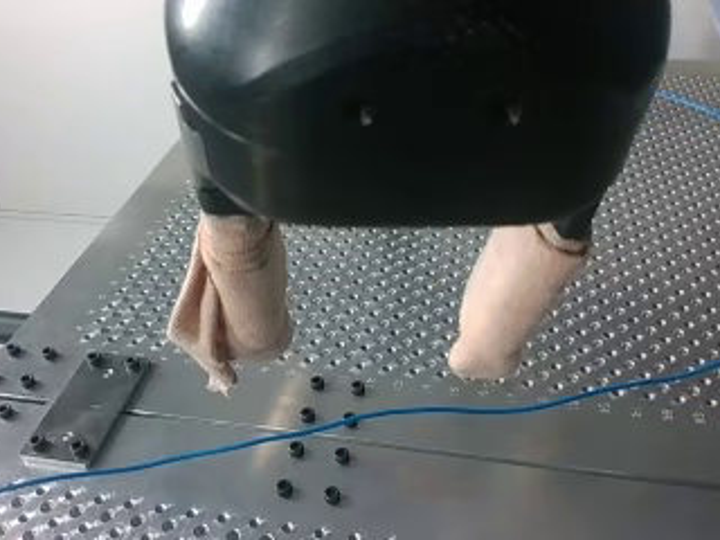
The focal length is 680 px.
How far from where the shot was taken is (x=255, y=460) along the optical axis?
43.8 cm

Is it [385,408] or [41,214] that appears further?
[41,214]

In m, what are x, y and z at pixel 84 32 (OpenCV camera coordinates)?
(-0.629, -0.542, 1.568)

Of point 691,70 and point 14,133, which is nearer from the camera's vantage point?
point 691,70

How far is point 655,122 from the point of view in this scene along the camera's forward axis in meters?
0.811

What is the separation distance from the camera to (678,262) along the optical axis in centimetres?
59.3

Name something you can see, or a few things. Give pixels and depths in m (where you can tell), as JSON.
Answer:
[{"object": "blue cable", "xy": [437, 410]}, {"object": "dark plate", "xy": [86, 406], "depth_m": 0.473}]

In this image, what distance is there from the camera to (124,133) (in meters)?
1.718

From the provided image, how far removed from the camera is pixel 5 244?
186.1cm

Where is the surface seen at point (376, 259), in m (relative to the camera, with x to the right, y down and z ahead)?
(0.015, -0.009, 0.613)

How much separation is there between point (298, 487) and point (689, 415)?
0.860 ft

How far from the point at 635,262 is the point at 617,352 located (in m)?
0.119

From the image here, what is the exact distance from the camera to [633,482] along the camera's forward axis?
16.42 inches

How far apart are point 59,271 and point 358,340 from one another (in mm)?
1453

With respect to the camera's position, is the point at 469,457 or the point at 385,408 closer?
the point at 469,457

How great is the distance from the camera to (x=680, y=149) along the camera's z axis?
0.755m

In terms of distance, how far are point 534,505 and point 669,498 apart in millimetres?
80

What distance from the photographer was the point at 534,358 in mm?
505
